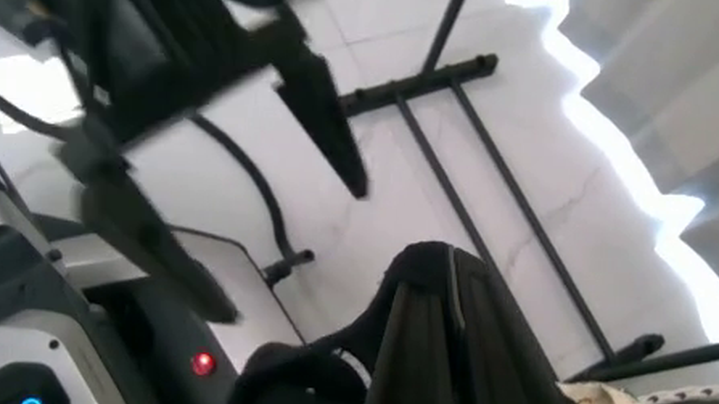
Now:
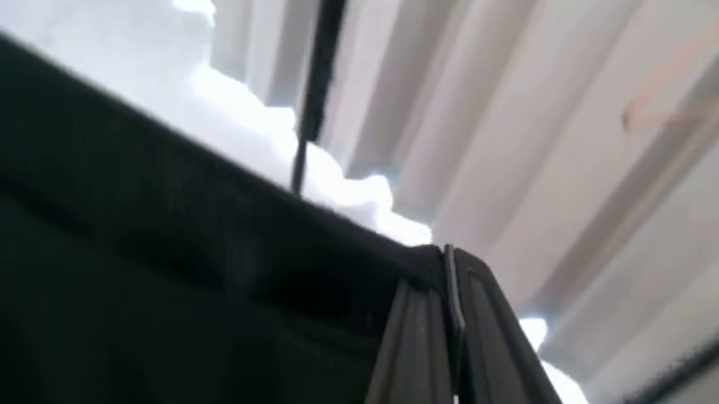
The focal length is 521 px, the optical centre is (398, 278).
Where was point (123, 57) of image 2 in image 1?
out of view
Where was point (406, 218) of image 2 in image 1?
[579, 41]
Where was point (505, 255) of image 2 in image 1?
[692, 111]
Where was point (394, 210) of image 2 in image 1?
[568, 28]
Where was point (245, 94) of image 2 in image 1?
out of view
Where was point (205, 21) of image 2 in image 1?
out of view
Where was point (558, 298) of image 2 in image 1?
out of view
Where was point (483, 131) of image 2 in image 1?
out of view
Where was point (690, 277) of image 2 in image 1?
out of view
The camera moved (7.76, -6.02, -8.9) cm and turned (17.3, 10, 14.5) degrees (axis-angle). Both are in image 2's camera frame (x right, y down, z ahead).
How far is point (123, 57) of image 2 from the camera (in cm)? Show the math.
Match in image 1: out of view, so can't triangulate
Depth ≈ 161.0 cm
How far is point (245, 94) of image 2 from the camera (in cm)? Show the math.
Match in image 1: out of view, so can't triangulate
Depth ≈ 165.7 cm
